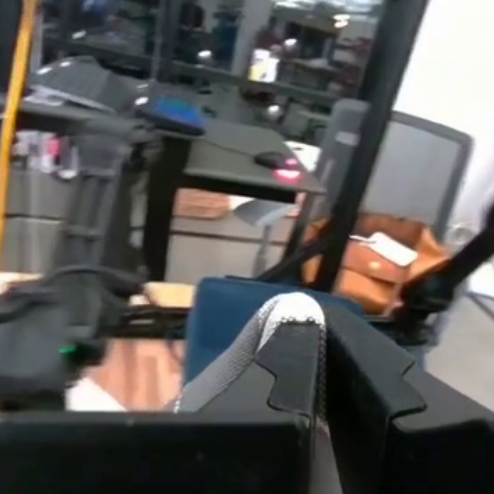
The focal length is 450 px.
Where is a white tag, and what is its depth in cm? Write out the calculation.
Position in the image: (383, 244)
Endpoints: (370, 237), (412, 261)
Apparent size = sqrt((412 - 370)^2 + (261 - 237)^2) = 48 px
Physical size ≈ 13.3 cm
Distance = focal length * physical size / apparent size = 450 * 13.3 / 48 = 124.7 cm
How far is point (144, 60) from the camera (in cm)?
294.8
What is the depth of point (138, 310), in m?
0.772
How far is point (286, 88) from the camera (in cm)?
312.3
